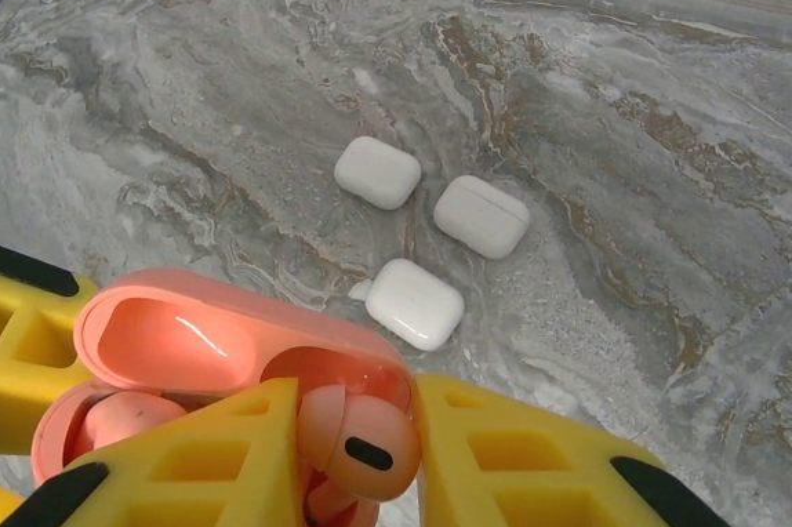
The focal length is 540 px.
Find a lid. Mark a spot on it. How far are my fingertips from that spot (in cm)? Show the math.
Where the fingertips would meet: pixel (358, 403), depth ~ 9.3 cm
Lid: pixel (164, 330), depth ~ 9.0 cm
Ahead = object depth - fingertip depth = 9.0 - 9.3 = -0.3 cm
Right of the fingertips ~ -3.3 cm
Down from the fingertips ~ -1.3 cm
Straight-line distance = sqrt(ahead**2 + right**2 + down**2) = sqrt((-0.3)**2 + (-3.3)**2 + (-1.3)**2) = 3.6 cm
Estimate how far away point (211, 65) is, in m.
0.487
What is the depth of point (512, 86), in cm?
41.8
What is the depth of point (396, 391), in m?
0.095
